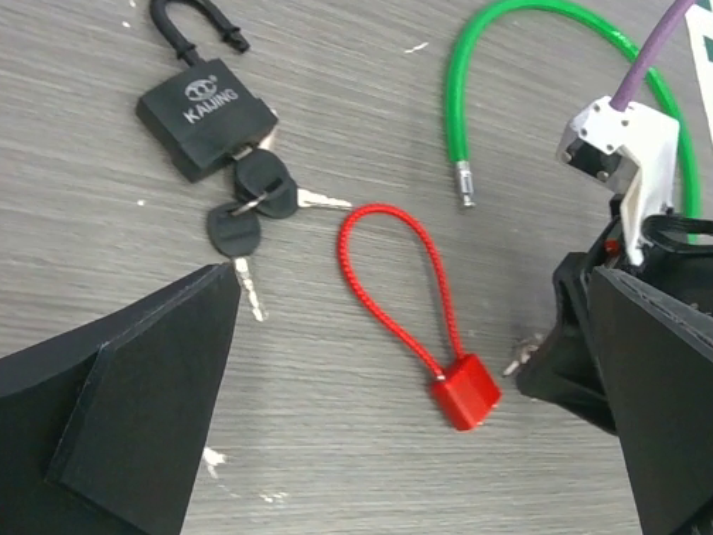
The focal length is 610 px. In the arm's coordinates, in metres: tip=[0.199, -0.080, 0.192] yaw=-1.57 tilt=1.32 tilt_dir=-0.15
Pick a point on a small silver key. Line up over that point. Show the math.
Small silver key: pixel (311, 200)
Where the gripper would land: (215, 377)
Error right in the image ≈ 0.041 m
Error up in the image ≈ 0.101 m
Image right, in the arm's axes = (cos(yaw), sin(yaw)) = (cos(-1.57), sin(-1.57)) = (0.001, -1.000)
Image up, in the arm's axes = (-sin(yaw), cos(yaw)) = (1.000, 0.001)
Move = error right * image right + error up * image up = 0.041 * (0.001, -1.000) + 0.101 * (1.000, 0.001) = (0.101, -0.041) m
New position = tip + move = (0.199, -0.080) + (0.101, -0.041) = (0.300, -0.121) m
Distance to move = sqrt(0.101^2 + (-0.041)^2) = 0.109 m
Already lined up (within 0.02 m)? 0.109 >= 0.02, so no
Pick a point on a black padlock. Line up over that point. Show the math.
Black padlock: pixel (200, 111)
Where the gripper would land: (215, 377)
Error right in the image ≈ -0.031 m
Error up in the image ≈ 0.124 m
Image right, in the arm's axes = (cos(yaw), sin(yaw)) = (cos(-1.57), sin(-1.57)) = (0.001, -1.000)
Image up, in the arm's axes = (-sin(yaw), cos(yaw)) = (1.000, 0.001)
Move = error right * image right + error up * image up = -0.031 * (0.001, -1.000) + 0.124 * (1.000, 0.001) = (0.124, 0.031) m
New position = tip + move = (0.199, -0.080) + (0.124, 0.031) = (0.323, -0.049) m
Distance to move = sqrt(0.124^2 + 0.031^2) = 0.128 m
Already lined up (within 0.02 m)? 0.128 >= 0.02, so no
